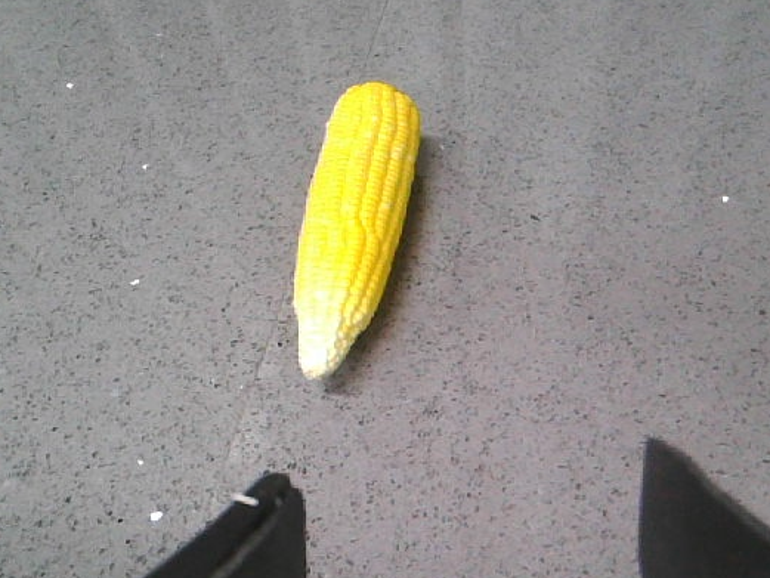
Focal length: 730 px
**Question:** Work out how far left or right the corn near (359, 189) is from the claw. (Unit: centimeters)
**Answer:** 5.5 to the left

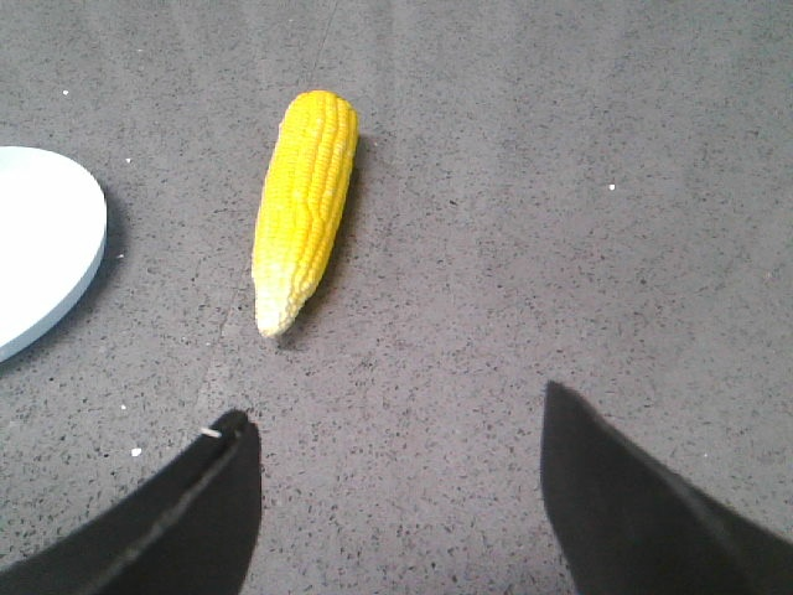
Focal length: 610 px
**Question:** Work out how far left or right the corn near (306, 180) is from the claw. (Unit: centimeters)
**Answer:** 5.5 to the left

